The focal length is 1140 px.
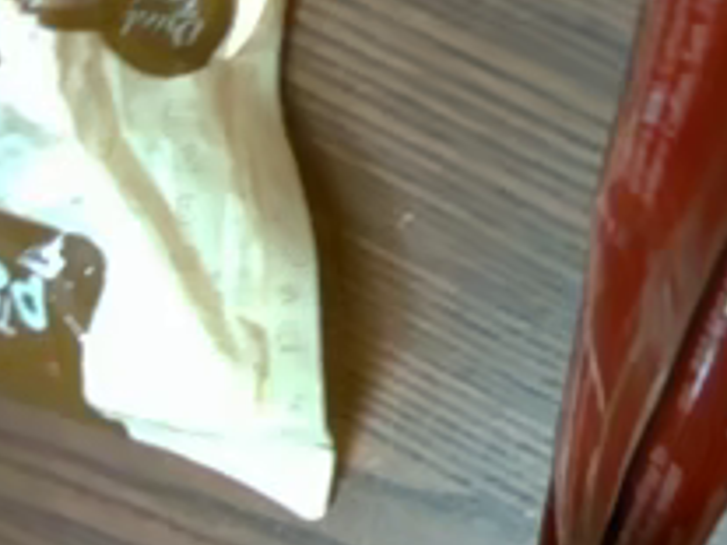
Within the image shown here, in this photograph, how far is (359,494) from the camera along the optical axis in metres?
0.232

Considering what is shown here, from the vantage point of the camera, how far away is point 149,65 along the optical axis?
0.637 feet

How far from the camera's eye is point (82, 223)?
203 mm

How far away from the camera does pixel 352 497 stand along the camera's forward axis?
0.234 meters

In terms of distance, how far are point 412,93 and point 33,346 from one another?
8.3 centimetres

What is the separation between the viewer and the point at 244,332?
0.684 feet

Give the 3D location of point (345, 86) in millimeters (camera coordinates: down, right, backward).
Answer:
(-33, -2, -207)

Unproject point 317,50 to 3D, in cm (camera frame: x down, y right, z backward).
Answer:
(-4.0, -0.7, -20.7)

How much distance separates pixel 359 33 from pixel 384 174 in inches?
0.99

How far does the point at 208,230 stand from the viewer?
0.202 metres

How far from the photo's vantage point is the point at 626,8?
0.178m

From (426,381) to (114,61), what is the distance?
3.09 inches

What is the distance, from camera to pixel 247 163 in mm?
201

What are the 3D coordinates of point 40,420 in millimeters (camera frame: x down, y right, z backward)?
(31, -67, -269)

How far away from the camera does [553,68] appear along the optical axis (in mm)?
187
